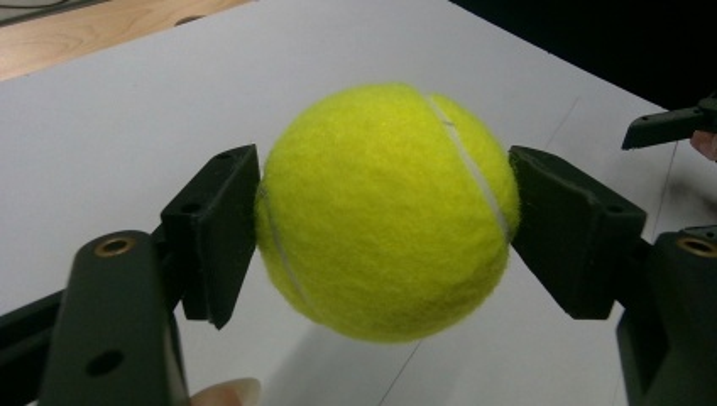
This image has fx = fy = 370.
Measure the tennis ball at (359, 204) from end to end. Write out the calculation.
Physical size ≈ 6.4 cm
Edges: (264, 174), (508, 252)
Apparent size = √((508 − 264)² + (252 − 174)²) = 256 px
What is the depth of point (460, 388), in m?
0.173
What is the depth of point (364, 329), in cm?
8.8
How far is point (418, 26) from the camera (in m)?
0.387
